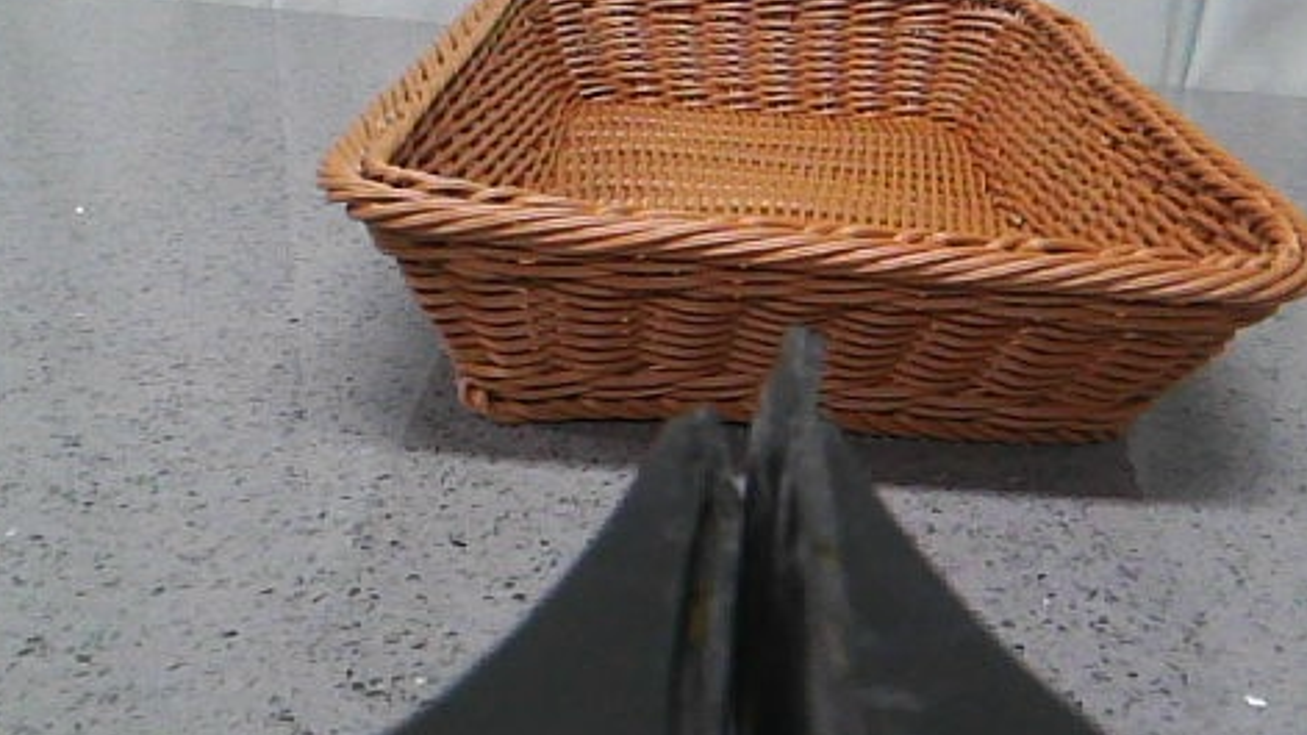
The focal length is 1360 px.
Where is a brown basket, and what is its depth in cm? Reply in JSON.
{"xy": [639, 170], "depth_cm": 51.9}
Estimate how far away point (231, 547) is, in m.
0.286
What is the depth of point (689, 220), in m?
0.300
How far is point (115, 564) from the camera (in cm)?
27.7
